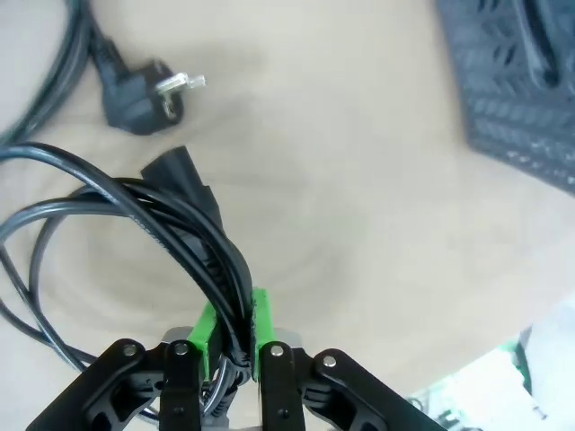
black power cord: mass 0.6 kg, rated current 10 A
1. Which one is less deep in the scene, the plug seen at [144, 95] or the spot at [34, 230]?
The plug seen at [144, 95].
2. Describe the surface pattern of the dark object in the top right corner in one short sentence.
It has rows of small slots or holes across it.
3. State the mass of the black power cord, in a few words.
0.6 kg
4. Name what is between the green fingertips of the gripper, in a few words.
a bundle of black cable
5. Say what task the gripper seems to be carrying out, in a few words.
picking up a bundled black cable
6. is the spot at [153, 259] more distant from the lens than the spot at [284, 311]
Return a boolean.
False
